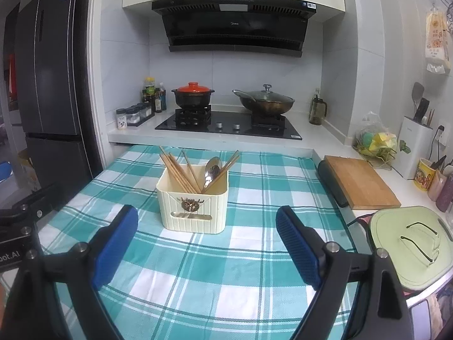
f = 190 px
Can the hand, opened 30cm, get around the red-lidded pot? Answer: yes
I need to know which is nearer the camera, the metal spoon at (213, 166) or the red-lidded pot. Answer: the metal spoon
